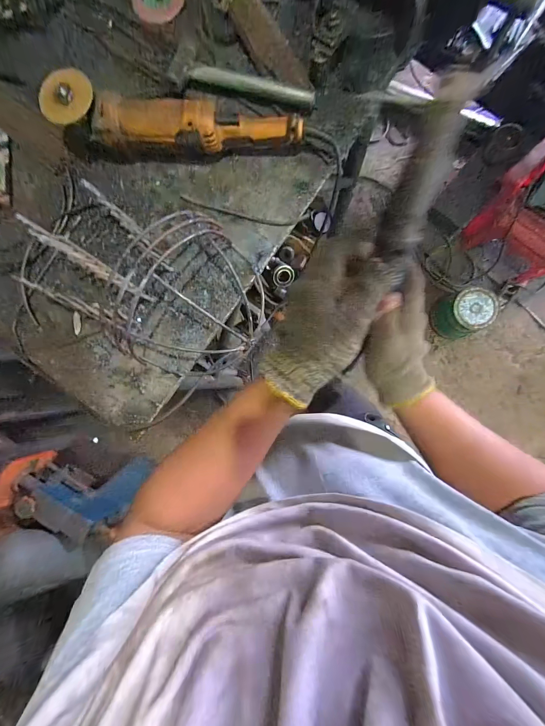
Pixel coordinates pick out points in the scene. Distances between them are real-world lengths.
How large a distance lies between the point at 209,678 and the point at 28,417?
4.676 ft

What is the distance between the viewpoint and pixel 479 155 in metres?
1.09

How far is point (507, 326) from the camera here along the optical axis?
1.26 m

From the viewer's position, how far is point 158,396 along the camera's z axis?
462mm

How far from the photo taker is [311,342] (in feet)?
0.79

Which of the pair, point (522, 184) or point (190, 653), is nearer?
point (190, 653)

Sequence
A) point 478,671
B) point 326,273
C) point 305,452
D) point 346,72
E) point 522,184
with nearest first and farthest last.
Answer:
point 478,671 < point 326,273 < point 305,452 < point 346,72 < point 522,184

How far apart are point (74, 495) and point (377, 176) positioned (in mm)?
1828

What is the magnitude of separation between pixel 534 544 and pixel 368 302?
0.653ft

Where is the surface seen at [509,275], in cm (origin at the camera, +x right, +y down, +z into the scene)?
(98.4, -36.3, 119.4)

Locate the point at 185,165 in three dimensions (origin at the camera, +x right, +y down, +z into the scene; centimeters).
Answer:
(-15.0, -34.1, 49.6)

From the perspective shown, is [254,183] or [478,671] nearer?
[478,671]

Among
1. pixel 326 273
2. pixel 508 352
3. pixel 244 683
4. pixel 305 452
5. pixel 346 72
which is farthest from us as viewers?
pixel 508 352

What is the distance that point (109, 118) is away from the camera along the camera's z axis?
1.415ft

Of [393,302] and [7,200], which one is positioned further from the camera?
[7,200]

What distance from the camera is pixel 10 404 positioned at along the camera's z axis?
1158mm

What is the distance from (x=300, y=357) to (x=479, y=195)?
4.540ft

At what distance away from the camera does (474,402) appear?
4.097ft

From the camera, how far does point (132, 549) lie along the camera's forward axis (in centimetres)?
23.7

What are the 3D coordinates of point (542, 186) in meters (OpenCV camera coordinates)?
(0.922, -0.605, 0.982)

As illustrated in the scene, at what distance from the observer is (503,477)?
285 mm

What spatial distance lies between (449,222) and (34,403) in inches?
75.47

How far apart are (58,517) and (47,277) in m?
0.87
